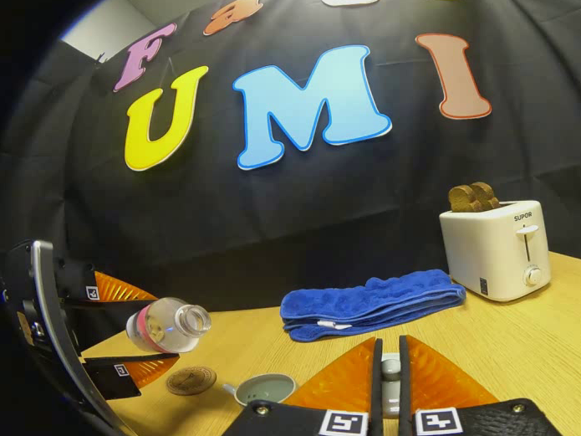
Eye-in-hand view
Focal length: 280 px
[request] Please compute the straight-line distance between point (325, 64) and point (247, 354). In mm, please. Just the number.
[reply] 754
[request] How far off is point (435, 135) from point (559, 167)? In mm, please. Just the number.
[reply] 345
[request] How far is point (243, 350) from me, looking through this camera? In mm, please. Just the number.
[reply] 417
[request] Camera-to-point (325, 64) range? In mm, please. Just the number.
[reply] 607
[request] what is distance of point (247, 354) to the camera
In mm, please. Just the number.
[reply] 394
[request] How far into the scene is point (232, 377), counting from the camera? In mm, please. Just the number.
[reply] 320
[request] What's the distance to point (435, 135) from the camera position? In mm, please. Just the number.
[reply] 538
